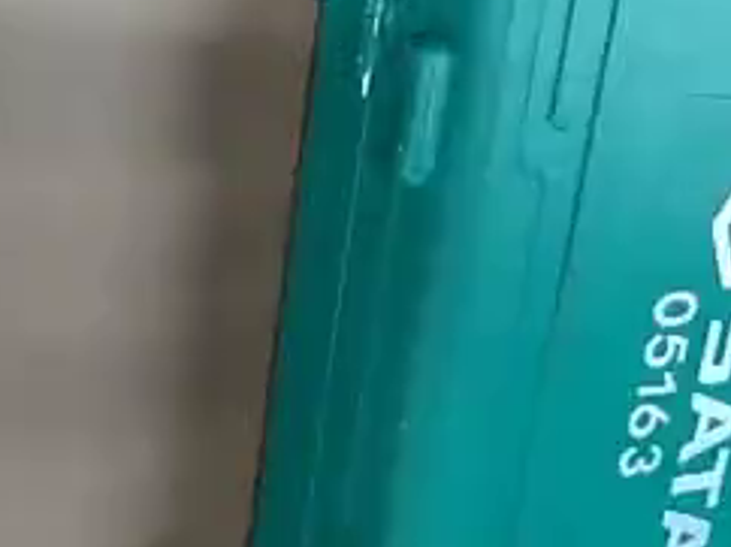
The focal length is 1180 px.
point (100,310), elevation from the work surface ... 0.0 in.
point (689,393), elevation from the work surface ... 3.2 in.
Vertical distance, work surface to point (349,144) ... 1.2 in.
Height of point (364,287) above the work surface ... 1.7 in.
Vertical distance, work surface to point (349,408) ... 1.8 in.
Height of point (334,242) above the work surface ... 1.1 in.
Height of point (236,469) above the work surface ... 0.0 in.
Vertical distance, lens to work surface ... 11.1 in.
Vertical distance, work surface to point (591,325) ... 3.1 in.
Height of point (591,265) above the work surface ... 3.1 in.
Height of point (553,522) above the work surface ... 3.1 in.
